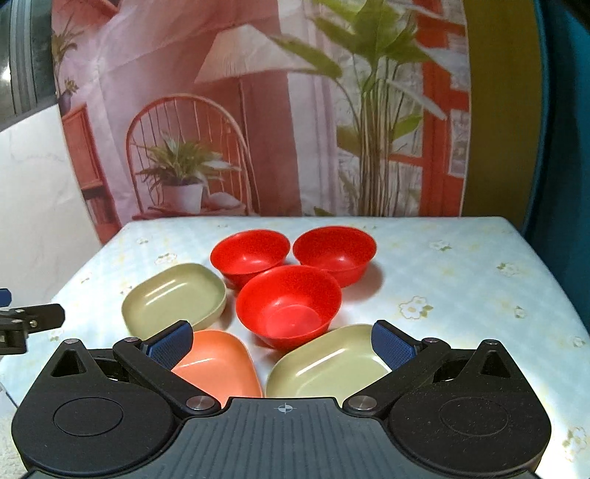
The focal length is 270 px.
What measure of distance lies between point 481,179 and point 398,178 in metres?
0.206

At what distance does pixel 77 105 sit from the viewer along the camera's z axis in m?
0.642

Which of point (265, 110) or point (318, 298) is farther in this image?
point (265, 110)

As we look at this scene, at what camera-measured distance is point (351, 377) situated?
252 mm

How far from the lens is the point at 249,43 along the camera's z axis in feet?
1.526

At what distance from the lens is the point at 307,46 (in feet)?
1.460

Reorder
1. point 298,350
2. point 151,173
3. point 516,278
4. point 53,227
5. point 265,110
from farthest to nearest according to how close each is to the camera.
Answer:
point 53,227 > point 151,173 > point 265,110 > point 516,278 > point 298,350

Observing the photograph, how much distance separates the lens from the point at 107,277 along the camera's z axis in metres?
0.473

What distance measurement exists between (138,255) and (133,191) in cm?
37.2

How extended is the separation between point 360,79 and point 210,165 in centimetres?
42.3

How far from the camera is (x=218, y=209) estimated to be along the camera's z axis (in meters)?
0.738

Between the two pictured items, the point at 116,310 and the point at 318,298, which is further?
the point at 116,310

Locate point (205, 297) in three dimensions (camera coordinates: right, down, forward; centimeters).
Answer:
(-10.9, 5.8, 38.2)

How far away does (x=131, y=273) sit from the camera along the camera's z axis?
1.568 ft

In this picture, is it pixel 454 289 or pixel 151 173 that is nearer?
pixel 454 289

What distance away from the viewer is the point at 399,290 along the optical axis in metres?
0.352

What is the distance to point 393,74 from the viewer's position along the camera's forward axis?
43.1 cm

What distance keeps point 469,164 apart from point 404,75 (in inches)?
9.48

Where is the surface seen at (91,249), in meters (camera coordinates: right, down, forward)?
(-0.862, -0.032, 1.035)

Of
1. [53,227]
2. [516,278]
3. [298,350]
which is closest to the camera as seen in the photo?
[298,350]

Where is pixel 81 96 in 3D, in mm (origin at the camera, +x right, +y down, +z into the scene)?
(-676, -542, 622)

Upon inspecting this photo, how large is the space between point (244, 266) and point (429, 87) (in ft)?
1.678

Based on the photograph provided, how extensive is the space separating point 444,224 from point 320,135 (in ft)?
1.079
